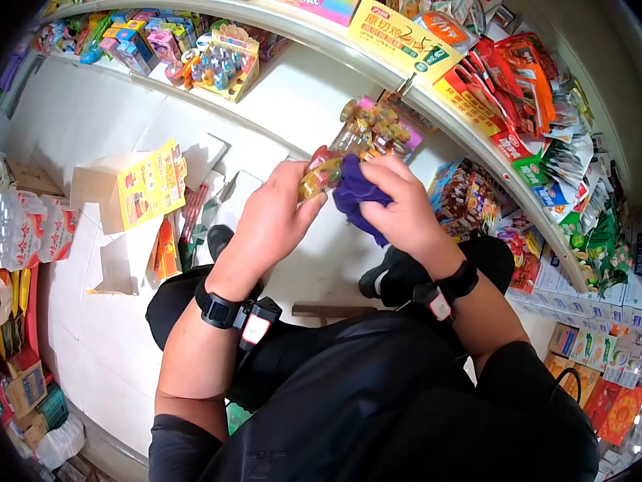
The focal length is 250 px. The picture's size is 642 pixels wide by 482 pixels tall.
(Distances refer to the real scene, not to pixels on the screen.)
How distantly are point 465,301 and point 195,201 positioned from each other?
80.9 centimetres

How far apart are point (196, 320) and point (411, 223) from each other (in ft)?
0.897

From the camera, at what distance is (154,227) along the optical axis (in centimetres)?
65.1

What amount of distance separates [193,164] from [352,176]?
2.241 ft

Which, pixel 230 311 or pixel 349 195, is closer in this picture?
pixel 230 311

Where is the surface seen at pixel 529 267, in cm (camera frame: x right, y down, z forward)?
(83.9, 10.2, 73.0)

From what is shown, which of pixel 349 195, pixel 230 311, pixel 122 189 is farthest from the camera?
pixel 122 189

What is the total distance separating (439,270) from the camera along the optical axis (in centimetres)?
27.6

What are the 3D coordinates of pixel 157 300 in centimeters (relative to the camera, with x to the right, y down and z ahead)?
(-25.5, 9.0, 31.4)

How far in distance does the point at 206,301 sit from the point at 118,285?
2.140 feet

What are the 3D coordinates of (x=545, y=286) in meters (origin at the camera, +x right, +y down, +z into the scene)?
(0.907, 0.184, 0.681)

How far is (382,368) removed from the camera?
0.258 m

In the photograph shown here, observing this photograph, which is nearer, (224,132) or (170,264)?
(170,264)

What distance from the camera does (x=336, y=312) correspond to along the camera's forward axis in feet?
2.779

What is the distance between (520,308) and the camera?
1.075 metres

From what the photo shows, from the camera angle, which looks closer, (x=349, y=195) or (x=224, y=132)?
(x=349, y=195)

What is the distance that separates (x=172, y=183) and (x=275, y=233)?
23.05 inches

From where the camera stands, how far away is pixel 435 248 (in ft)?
0.893

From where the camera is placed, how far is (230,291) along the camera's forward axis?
25.1 cm

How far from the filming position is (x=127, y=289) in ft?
2.054

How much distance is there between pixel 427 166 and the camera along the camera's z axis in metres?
0.747

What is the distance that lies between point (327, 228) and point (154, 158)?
0.649 metres

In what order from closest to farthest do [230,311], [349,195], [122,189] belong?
[230,311] < [349,195] < [122,189]
